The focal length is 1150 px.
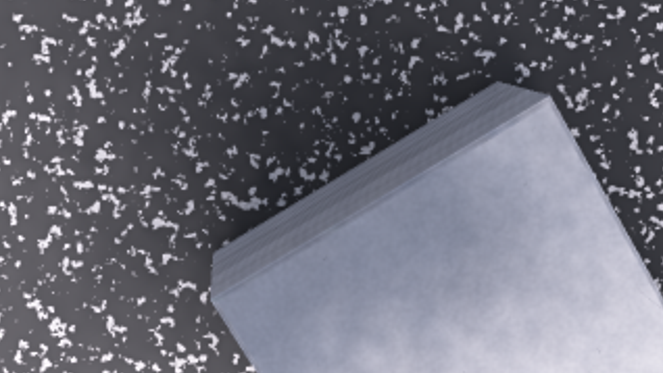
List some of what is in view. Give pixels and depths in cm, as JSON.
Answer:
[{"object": "box", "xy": [497, 371], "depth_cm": 16.2}]

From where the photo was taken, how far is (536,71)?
0.189 metres

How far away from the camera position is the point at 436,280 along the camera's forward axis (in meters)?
0.159

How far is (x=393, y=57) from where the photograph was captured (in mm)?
187

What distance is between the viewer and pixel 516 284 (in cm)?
16.0

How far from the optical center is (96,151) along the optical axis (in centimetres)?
18.5
